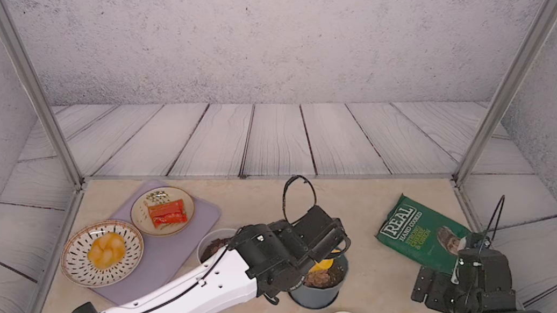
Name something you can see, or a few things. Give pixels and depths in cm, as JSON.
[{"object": "beige plate with leaf pattern", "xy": [143, 222], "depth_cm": 111.7}, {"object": "white black striped plate", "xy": [78, 267], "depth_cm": 102.0}, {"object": "green chips bag", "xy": [425, 236], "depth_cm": 105.1}, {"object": "yellow dumplings", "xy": [106, 250], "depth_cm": 102.1}, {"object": "left frame post", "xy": [64, 150], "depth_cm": 116.4}]
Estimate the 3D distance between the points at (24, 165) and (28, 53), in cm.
26.8
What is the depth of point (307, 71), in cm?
101.1
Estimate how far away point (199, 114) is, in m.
1.096
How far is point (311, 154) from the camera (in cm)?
120.1
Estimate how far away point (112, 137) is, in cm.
116.2
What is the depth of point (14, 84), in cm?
96.6
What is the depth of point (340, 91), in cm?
105.2
